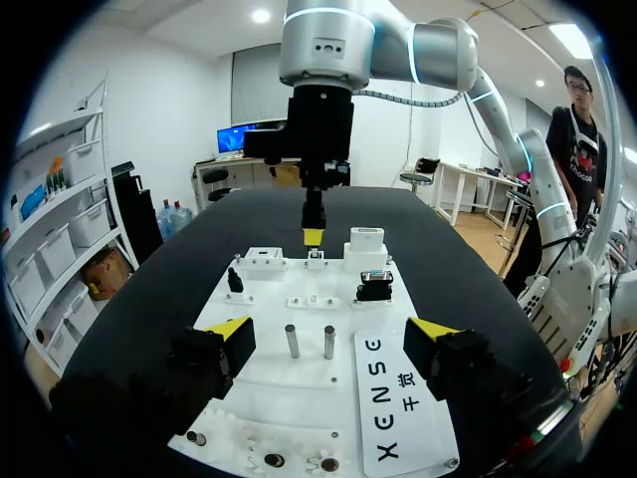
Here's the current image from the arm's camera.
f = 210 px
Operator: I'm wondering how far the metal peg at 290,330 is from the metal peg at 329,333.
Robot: 3.1 cm
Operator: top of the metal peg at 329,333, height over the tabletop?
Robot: 5.2 cm
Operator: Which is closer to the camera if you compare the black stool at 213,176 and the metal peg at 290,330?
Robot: the metal peg
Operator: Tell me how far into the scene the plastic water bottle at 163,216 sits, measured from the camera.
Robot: 147.4 cm
